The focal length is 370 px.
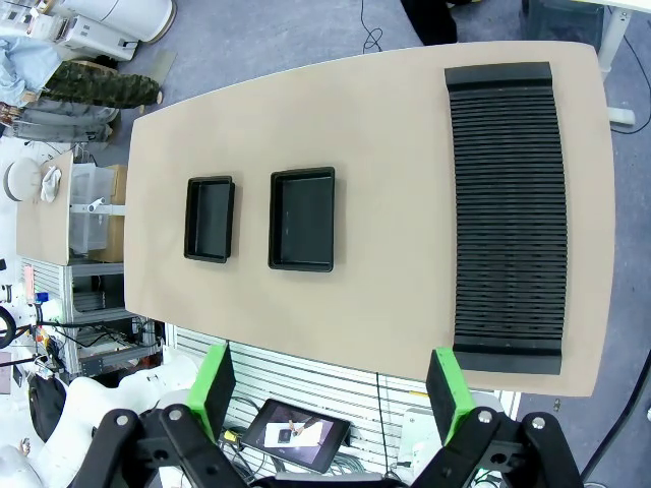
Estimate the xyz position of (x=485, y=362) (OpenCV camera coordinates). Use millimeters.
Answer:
(248, 168, 507)

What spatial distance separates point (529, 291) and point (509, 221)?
0.370 feet

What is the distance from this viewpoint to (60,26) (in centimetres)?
177.1

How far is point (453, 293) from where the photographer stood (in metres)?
0.574

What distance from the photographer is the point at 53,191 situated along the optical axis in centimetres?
154.3

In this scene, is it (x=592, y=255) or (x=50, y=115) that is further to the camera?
(x=50, y=115)

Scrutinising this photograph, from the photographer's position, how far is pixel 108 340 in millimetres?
2211

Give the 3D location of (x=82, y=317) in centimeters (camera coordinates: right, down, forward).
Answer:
(-133.8, 35.5, 167.9)

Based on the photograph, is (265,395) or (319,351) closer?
(319,351)

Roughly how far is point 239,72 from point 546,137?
73.43 inches

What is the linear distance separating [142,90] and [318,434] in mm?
2359

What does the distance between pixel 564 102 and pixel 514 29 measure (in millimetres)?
1145

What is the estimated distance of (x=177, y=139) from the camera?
87.8cm

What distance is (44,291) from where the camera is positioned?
5.685 ft

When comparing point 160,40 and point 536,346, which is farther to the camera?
point 160,40

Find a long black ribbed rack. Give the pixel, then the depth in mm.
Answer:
(509,203), 509 mm

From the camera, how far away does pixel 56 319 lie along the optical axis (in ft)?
5.108

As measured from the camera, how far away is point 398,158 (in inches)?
24.15
